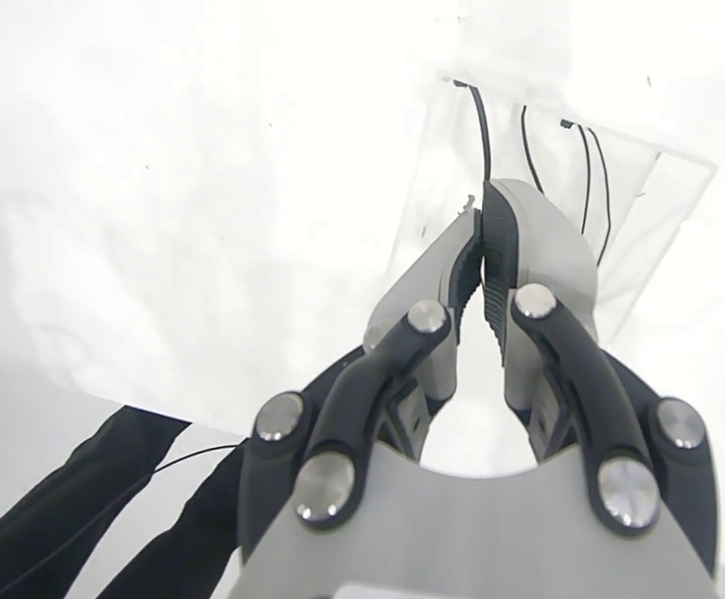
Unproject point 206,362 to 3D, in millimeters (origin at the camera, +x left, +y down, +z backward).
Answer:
(92, 34, -311)

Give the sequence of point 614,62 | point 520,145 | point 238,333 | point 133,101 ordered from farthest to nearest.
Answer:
1. point 238,333
2. point 133,101
3. point 520,145
4. point 614,62

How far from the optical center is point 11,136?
25.9 cm

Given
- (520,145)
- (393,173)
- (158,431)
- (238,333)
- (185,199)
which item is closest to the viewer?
(520,145)

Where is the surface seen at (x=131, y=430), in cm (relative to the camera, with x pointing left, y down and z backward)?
(42.8, 23.5, -105.1)

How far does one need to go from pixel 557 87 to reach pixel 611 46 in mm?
24

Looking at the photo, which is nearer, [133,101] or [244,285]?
[133,101]

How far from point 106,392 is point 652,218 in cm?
37.7

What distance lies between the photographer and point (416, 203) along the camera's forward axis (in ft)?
0.603

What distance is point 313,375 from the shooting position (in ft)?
0.925

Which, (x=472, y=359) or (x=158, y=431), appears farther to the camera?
(x=158, y=431)

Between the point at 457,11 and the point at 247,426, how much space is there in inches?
11.77

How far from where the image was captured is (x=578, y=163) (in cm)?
14.1

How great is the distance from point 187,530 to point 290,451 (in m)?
0.960

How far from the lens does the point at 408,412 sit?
3.32 inches

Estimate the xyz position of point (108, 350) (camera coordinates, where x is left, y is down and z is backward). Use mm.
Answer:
(157, 25, -338)

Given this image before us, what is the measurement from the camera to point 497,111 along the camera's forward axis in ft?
0.471

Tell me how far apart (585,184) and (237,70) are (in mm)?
162

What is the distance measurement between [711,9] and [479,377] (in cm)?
20.3

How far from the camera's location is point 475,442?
26.2 cm

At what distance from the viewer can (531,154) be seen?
0.147 meters

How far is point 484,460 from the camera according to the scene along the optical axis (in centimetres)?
26.9

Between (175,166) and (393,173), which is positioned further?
(175,166)
